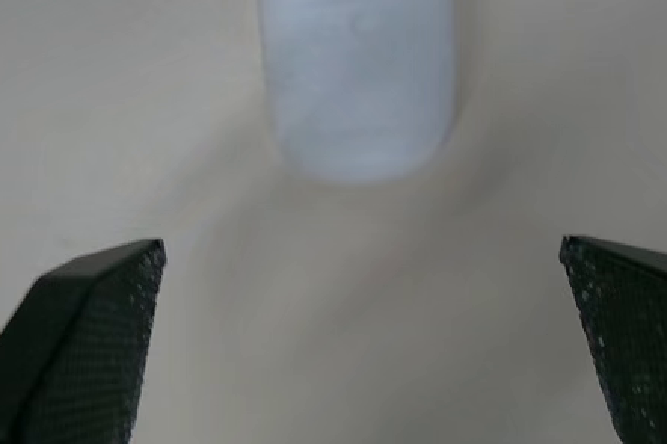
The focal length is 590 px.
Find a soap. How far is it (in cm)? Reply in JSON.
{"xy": [356, 30], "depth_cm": 12.4}
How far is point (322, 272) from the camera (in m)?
0.135
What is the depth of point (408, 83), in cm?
12.7
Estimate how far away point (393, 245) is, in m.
0.133
